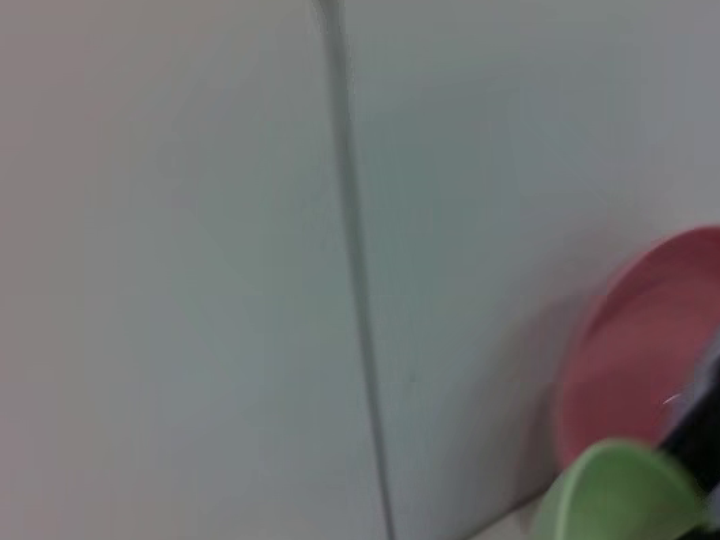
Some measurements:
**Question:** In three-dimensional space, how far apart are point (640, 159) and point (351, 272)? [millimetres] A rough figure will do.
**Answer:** 222 millimetres

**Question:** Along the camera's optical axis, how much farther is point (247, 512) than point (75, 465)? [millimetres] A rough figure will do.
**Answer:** 70 millimetres

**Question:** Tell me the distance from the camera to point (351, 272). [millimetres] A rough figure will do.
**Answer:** 429 millimetres

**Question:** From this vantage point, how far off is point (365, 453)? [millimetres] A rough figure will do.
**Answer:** 482 millimetres

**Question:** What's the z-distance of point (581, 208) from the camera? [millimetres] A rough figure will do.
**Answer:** 519 millimetres

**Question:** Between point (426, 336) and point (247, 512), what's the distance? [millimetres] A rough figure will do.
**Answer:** 139 millimetres

